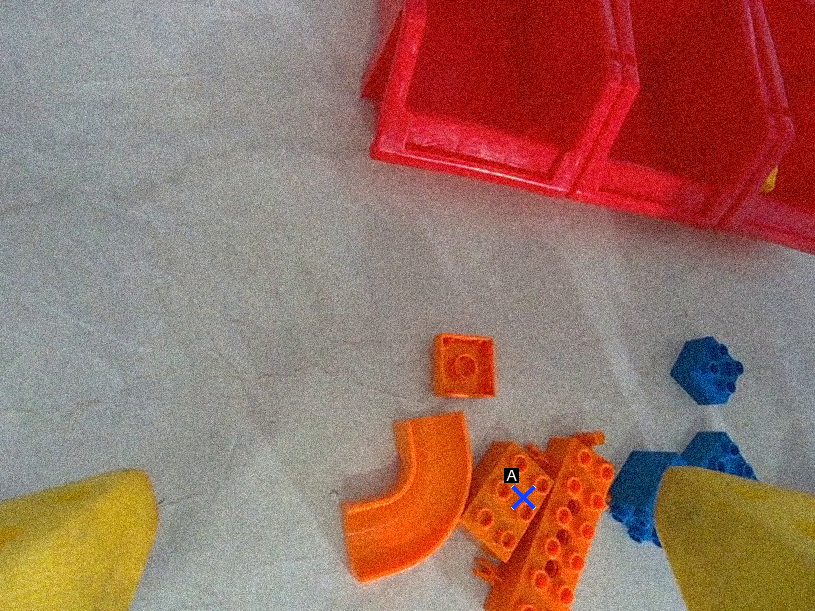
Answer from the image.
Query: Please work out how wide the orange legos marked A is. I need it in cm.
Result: 3 cm
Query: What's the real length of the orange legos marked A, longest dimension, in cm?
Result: 5 cm
